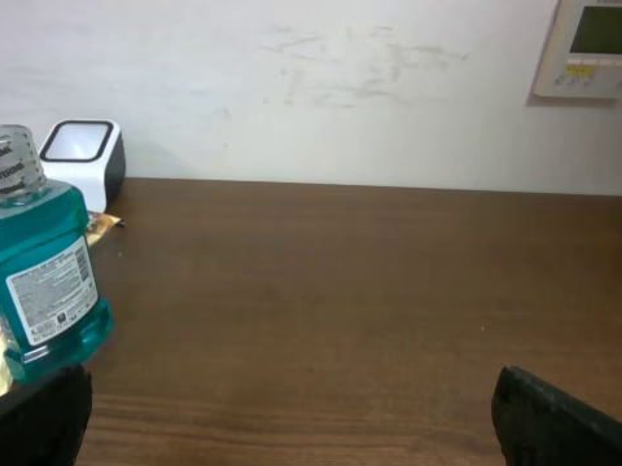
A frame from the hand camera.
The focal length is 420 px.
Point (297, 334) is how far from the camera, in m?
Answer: 0.353 m
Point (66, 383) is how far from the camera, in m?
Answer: 0.083 m
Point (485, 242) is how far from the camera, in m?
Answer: 0.513 m
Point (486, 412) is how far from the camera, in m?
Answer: 0.300 m
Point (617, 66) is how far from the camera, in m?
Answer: 0.578 m
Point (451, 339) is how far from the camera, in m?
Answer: 0.362 m
